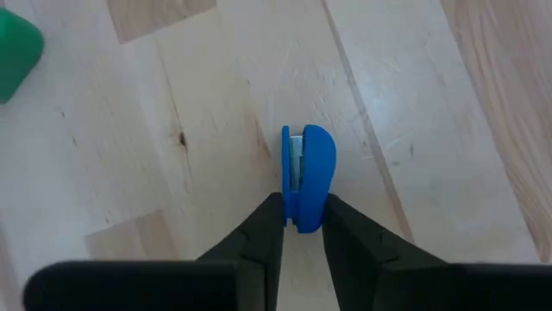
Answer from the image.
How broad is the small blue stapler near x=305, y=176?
18mm
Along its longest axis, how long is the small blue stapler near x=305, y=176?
About 39mm.
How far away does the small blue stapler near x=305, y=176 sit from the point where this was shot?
Approximately 99mm.
